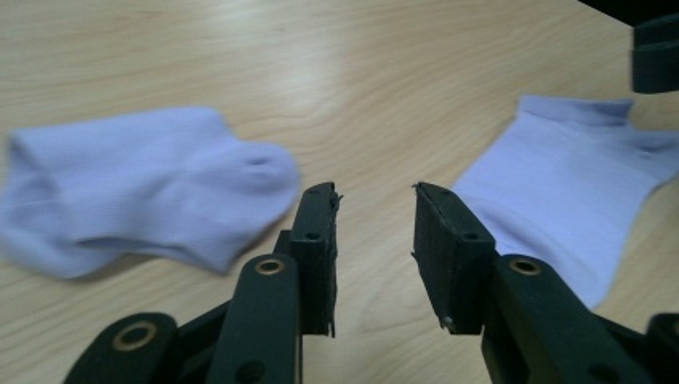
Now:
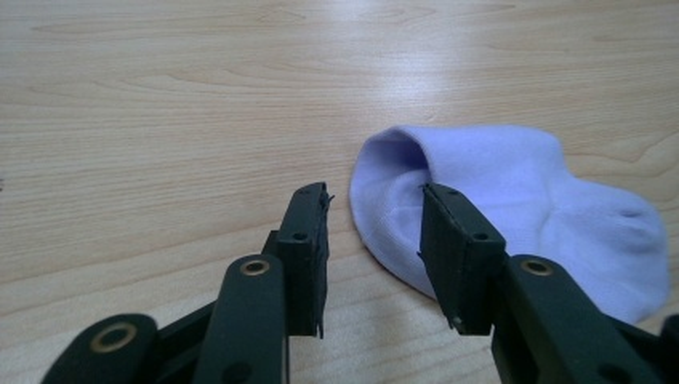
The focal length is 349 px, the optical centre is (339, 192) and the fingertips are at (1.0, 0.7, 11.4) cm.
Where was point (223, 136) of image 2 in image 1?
out of view
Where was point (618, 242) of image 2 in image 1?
[246, 187]
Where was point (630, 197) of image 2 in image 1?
[269, 148]
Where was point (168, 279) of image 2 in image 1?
out of view
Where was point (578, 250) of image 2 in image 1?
[205, 202]
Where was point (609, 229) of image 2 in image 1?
[238, 178]
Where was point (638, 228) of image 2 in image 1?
[261, 172]
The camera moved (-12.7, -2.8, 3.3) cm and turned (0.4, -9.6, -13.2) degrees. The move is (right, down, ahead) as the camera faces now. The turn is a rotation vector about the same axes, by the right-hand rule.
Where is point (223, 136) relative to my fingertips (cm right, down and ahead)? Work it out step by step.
In image 1: out of view, so can't triangulate
Estimated depth: about 16.2 cm
Right of the camera = (x - centre x) * depth / focal length = (223 - 339) * 16.2 / 349 = -5.4 cm
Down from the camera = (y - centre y) * depth / focal length = (136 - 192) * 16.2 / 349 = -2.6 cm
From the fingertips = (right, down, depth) - fingertips = (-5.4, -2.6, 16.2) - (1.0, 0.7, 11.4) = (-6.4, -3.3, 4.8) cm
Between the fingers? no
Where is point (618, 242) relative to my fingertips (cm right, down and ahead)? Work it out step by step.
In image 1: (246, 187)
Lens distortion: small
Corrected for the turn = (246, 187) rotated by (-0.4, 9.6, 13.2) degrees = (309, 176)
Parallax in x = 309 - 618 = -309 px
Pixels from centre = 309 - 339 = -30 px
Depth = (focal length * move right - pixels from centre * move ahead) / parallax = (349 * (-12.7) - (-30) * 3.3) / (-309) = (-4432.3 - (-99)) / (-309) = -4333.3 / (-309) = 14.0 cm
Right of the camera = (x - centre x) * depth / focal length = (618 - 339) * 14.0 / 349 = 11.2 cm
Down from the camera = (y - centre y) * depth / focal length = (242 - 192) * 14.0 / 349 = 2.0 cm
From the fingertips = (right, down, depth) - fingertips = (11.2, 2.0, 14.0) - (1.0, 0.7, 11.4) = (10.2, 1.3, 2.6) cm
Between the fingers? no
